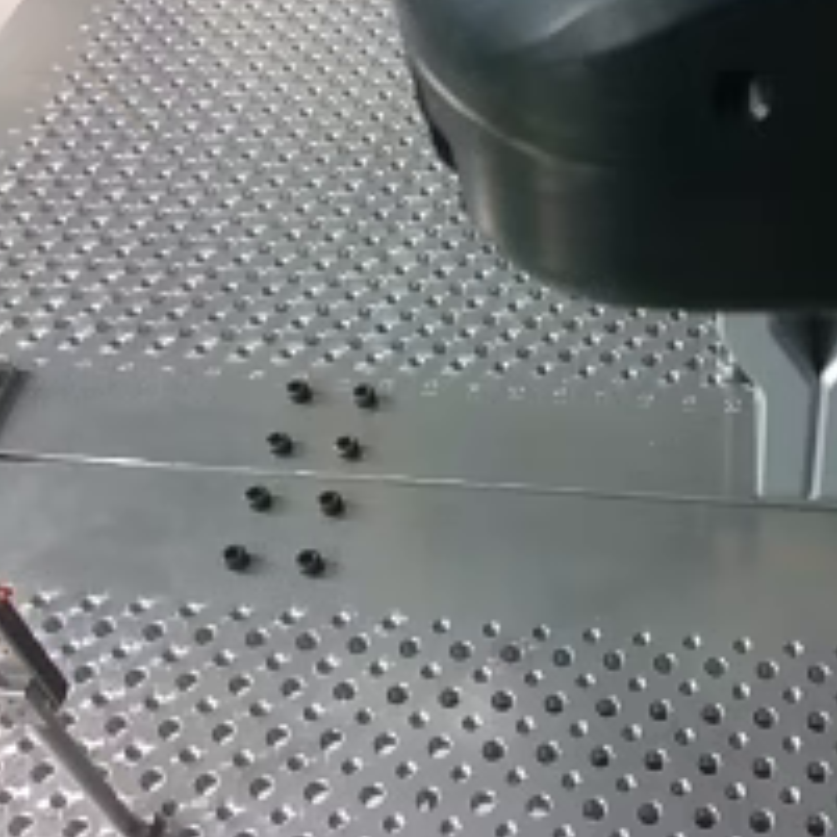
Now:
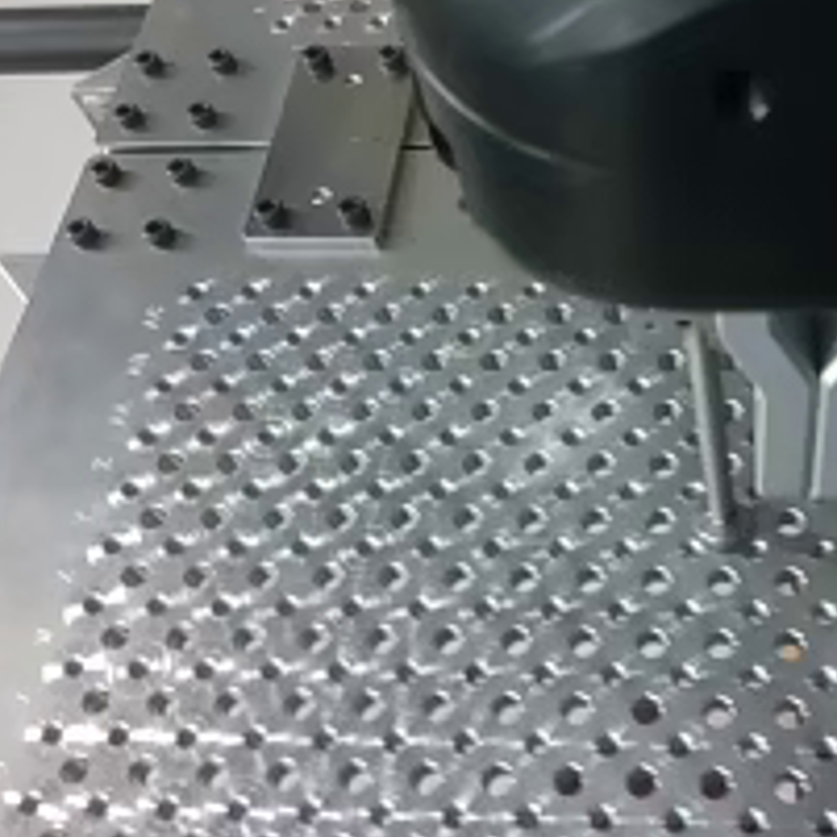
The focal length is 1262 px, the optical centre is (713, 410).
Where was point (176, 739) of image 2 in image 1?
out of view
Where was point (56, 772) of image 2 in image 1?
out of view
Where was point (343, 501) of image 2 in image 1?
out of view
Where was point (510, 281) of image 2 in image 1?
[23, 590]
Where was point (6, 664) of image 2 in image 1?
out of view
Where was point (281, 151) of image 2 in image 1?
out of view
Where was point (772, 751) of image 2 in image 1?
out of view
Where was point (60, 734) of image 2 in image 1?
out of view
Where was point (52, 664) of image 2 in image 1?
out of view
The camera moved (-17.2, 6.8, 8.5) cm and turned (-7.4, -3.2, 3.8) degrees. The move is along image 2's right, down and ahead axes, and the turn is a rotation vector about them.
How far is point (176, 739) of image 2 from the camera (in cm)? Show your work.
Match in image 1: out of view, so can't triangulate
Depth by eye ≈ 36.1 cm
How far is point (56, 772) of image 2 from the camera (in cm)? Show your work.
Match in image 1: out of view, so can't triangulate
Depth by eye ≈ 35.7 cm
